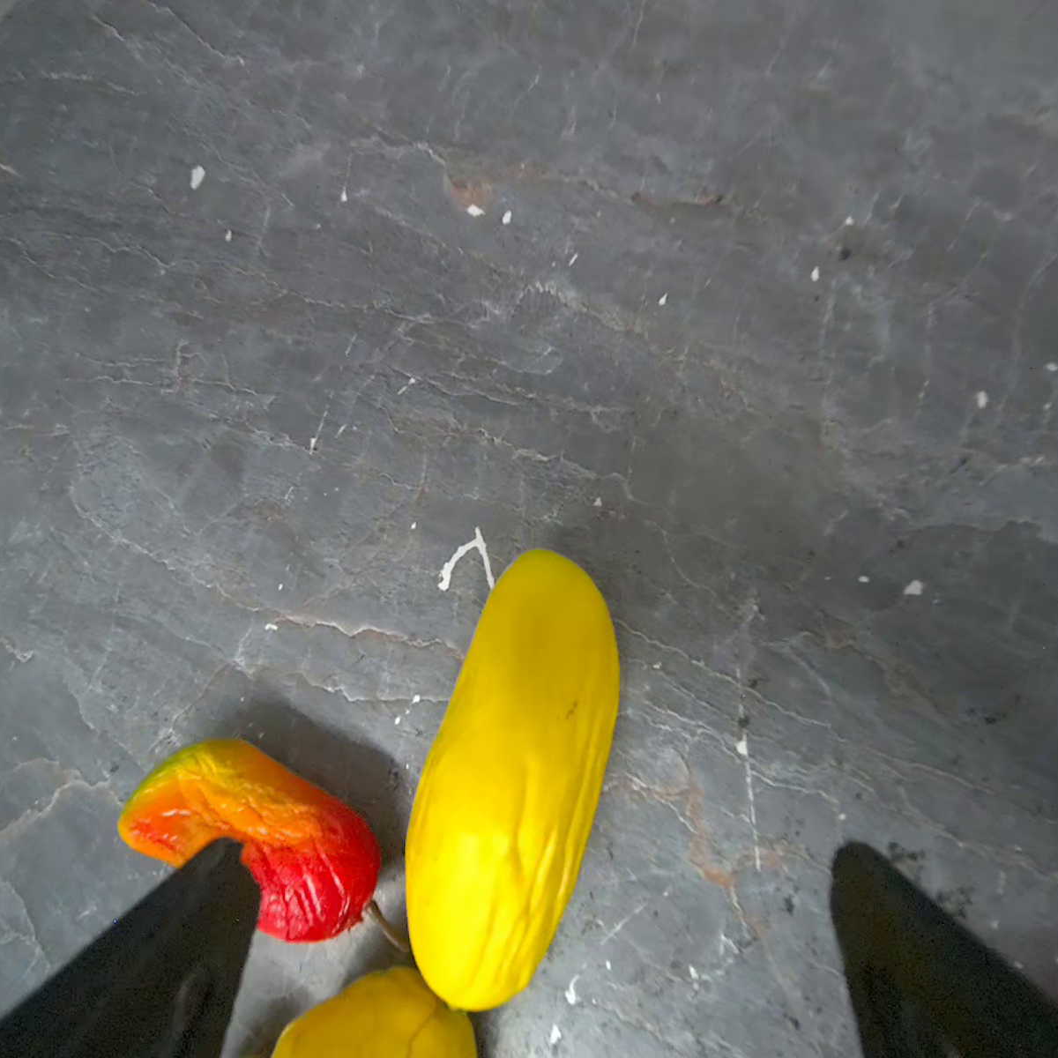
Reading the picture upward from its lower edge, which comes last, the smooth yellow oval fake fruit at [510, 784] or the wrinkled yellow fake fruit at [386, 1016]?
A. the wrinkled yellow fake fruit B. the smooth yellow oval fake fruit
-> B. the smooth yellow oval fake fruit
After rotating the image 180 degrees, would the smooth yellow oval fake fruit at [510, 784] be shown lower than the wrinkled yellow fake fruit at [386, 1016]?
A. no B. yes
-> B. yes
